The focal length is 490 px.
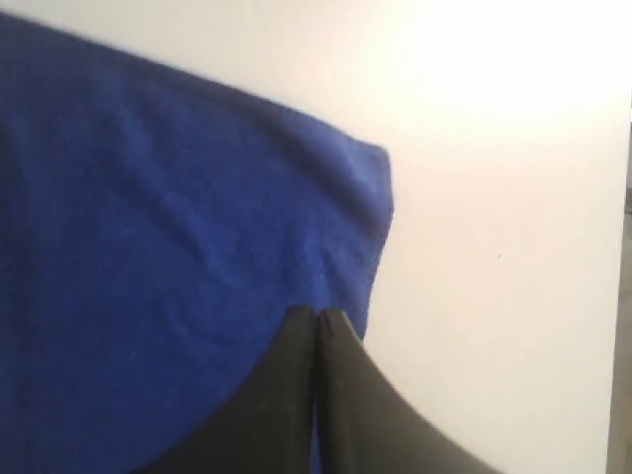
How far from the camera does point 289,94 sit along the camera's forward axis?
251 millimetres

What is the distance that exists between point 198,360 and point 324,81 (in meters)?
0.154

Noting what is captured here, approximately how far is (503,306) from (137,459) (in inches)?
8.15

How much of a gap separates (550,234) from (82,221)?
10.32 inches

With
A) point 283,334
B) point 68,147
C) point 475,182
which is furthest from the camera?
point 475,182

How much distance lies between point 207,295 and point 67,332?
59 millimetres

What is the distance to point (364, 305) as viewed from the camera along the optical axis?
255 millimetres

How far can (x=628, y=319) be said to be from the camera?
1.043 feet

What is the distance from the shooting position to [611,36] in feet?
1.104

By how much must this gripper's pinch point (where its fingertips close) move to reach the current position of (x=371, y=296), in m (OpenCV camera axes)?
(0.031, 0.010, 0.137)

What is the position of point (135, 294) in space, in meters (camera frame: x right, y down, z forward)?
(-0.080, 0.035, 0.218)

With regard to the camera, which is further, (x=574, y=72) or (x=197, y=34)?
(x=574, y=72)

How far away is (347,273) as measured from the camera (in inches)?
9.96

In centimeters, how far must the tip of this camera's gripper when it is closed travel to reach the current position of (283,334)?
2.2

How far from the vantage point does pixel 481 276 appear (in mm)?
282

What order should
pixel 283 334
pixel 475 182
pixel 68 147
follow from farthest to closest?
pixel 475 182, pixel 68 147, pixel 283 334

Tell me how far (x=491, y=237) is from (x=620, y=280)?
0.342 feet

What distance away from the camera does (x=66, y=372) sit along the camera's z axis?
0.676ft

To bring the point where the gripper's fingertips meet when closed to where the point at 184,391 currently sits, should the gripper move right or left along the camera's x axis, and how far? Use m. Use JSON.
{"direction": "left", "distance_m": 0.058}

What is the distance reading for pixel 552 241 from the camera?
0.992 feet

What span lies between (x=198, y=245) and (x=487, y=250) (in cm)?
16.5

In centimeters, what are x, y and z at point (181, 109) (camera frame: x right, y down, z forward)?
(-6.3, -5.1, 23.1)

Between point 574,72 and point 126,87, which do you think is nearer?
point 126,87

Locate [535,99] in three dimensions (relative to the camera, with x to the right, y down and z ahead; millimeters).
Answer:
(139, -74, 308)

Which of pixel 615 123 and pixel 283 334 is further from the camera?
pixel 615 123

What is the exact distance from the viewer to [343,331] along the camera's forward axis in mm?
102

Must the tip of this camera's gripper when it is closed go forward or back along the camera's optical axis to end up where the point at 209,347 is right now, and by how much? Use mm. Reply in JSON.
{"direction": "forward", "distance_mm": 106}
